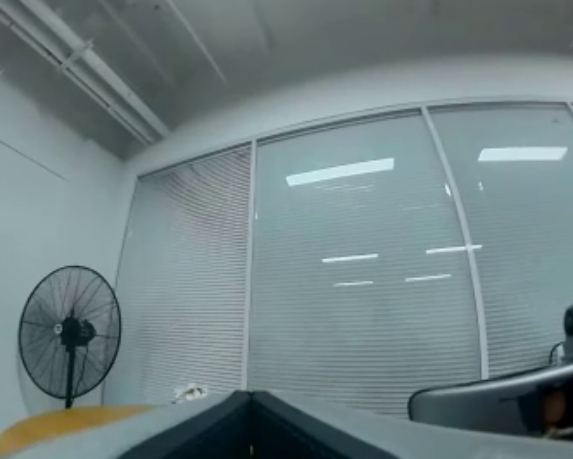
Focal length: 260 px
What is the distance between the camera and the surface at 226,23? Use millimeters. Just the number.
2079
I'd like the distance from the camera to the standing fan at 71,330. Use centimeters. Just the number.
111.2
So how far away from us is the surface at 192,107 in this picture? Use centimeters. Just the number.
225.0
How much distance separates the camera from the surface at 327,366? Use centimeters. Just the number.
110.2
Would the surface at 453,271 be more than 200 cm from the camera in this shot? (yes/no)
No
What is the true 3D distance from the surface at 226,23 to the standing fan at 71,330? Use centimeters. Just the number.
275.5
